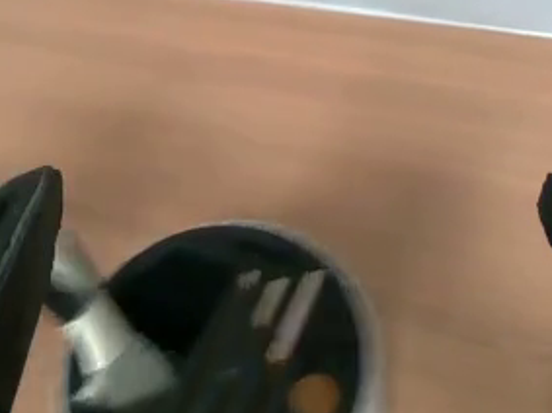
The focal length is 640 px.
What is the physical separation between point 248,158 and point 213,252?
1.098 feet

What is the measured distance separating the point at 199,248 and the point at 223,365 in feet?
0.210

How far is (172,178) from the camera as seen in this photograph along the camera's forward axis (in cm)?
64.5

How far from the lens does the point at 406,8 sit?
73.2 centimetres

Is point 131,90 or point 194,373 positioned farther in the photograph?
point 131,90

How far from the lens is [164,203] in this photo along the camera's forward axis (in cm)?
62.7

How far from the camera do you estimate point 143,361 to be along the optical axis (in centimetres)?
29.4

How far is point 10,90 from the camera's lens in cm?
77.9

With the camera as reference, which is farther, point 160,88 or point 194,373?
point 160,88

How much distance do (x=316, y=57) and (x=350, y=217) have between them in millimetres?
228

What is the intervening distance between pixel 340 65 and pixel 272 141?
12.8 cm

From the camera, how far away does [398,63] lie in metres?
0.694

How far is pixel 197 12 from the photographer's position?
2.655 ft

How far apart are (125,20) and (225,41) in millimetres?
156

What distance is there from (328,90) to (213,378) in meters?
0.460

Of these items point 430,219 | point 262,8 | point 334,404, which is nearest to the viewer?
point 334,404

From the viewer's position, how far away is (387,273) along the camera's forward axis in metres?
0.539

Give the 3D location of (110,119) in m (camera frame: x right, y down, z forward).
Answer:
(-0.188, -0.098, 0.714)

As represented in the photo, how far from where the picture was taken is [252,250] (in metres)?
0.315

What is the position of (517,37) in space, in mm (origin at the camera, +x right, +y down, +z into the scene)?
(253, -177, 673)

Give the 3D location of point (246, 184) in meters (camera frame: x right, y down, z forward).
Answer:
(-0.029, -0.022, 0.624)

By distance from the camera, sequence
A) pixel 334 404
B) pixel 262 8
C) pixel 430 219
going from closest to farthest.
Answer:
1. pixel 334 404
2. pixel 430 219
3. pixel 262 8

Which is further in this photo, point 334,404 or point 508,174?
point 508,174
